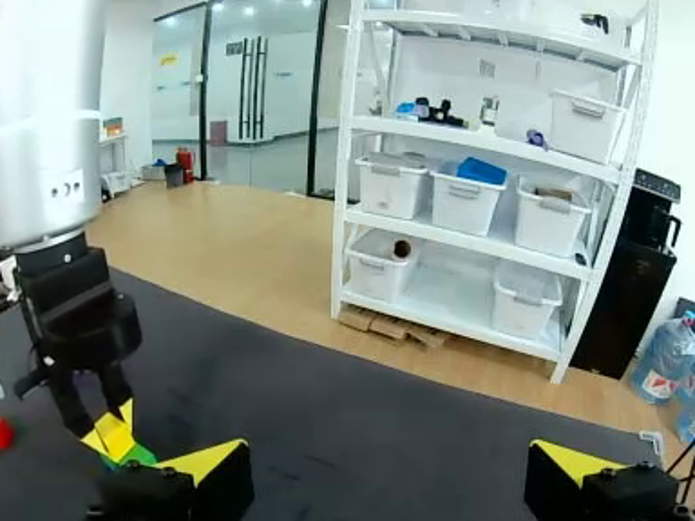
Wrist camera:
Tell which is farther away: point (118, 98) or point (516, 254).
point (118, 98)
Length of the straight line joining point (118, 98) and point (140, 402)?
about 4.6 m
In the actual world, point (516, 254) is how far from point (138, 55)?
about 4.7 m
